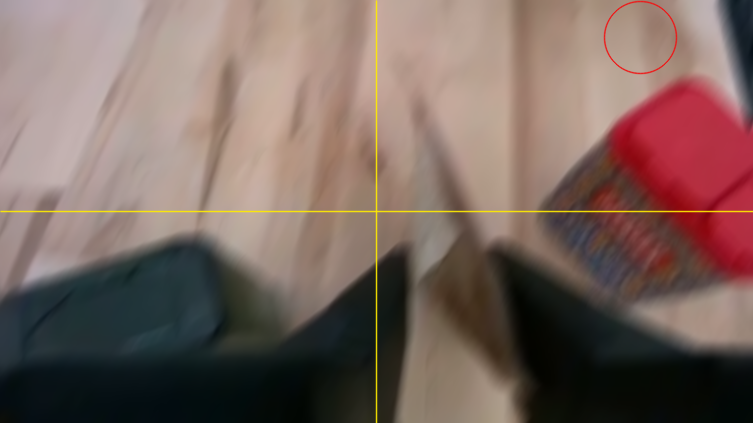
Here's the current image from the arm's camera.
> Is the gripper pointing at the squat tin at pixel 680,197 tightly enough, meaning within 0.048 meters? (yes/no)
no
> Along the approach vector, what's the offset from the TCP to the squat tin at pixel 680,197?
0.028 meters
